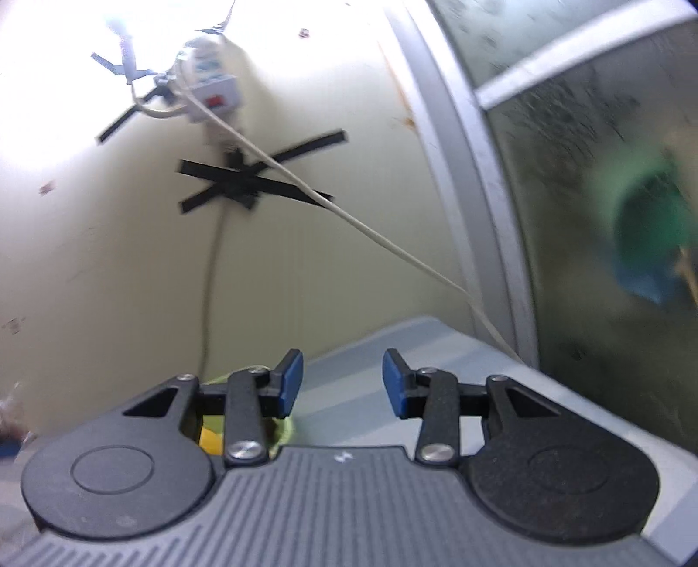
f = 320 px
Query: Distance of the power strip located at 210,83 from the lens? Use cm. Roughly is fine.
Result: 31 cm.
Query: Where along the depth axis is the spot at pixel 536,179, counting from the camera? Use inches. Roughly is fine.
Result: 12 in.
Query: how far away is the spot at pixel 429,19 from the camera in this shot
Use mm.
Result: 326 mm.
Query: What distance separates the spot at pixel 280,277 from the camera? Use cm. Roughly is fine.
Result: 42 cm.
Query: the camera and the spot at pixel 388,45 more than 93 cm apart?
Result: No.
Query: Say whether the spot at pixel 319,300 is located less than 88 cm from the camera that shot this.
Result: Yes.
